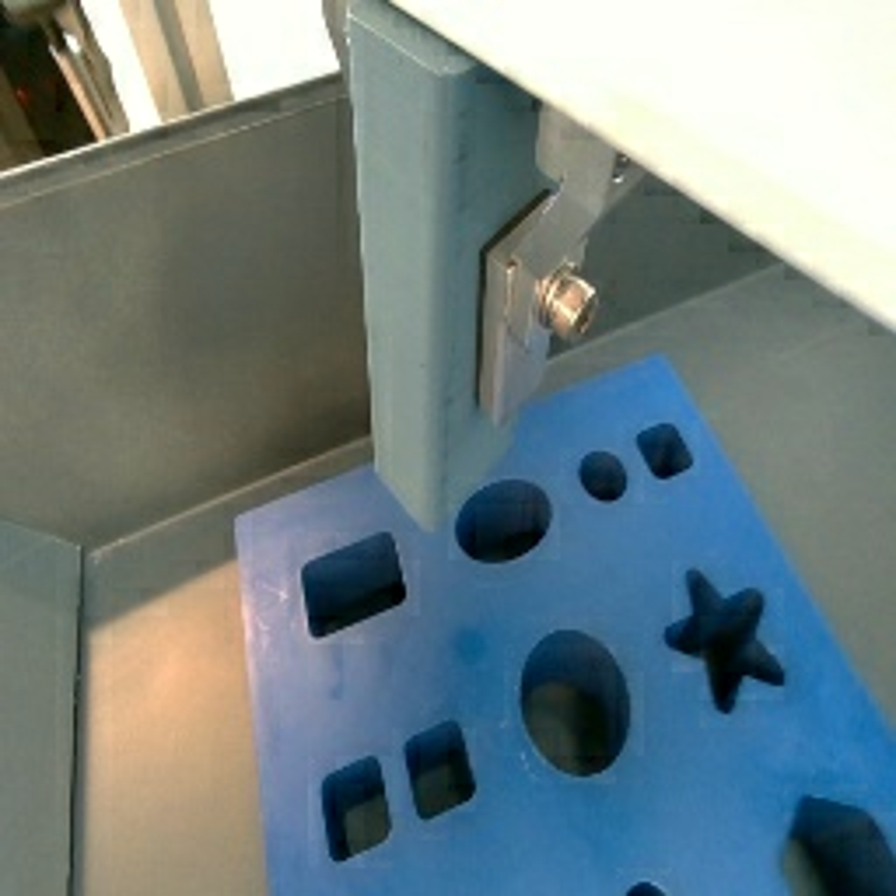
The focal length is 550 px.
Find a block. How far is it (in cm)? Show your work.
Position in the image: (603, 673)
Edge pixels: (248, 671), (820, 616)
Size in pixels = √((820 − 248)² + (671 − 616)²) = 575 px
Physical size ≈ 23.4 cm
Distance = focal length × physical size ÷ size in pixels = 550 × 23.4 ÷ 575 = 22.4 cm
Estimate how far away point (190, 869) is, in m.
0.235
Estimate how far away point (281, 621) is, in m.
0.232
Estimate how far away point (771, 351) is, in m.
0.354
